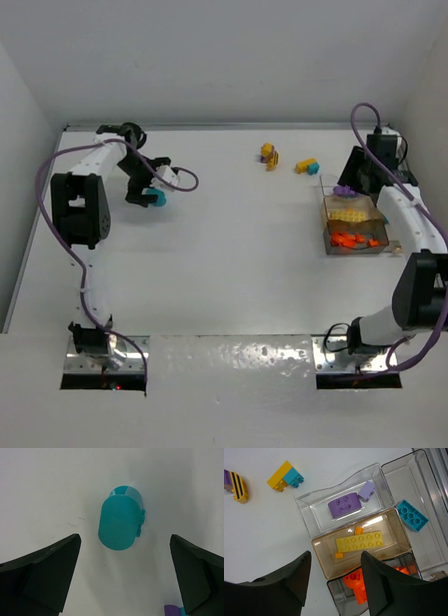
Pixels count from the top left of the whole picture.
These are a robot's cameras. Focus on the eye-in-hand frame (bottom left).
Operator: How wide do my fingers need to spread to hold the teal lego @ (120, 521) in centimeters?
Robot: 4.2 cm.
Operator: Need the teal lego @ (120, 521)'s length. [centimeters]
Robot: 6.7 cm.
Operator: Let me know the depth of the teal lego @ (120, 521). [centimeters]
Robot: 14.9 cm.
